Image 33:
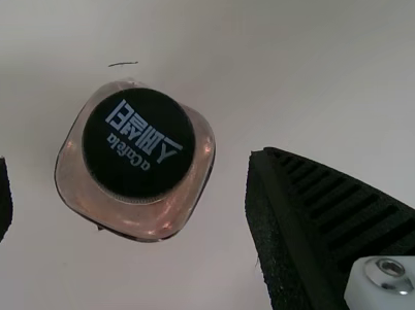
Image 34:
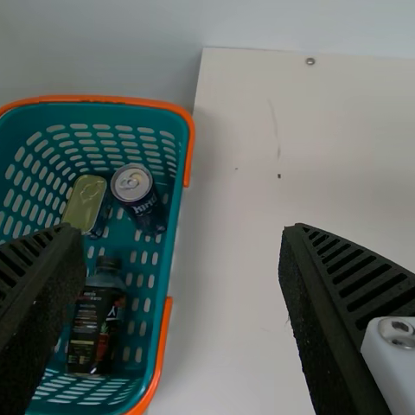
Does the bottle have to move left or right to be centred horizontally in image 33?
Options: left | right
right
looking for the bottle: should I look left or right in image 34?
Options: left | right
left
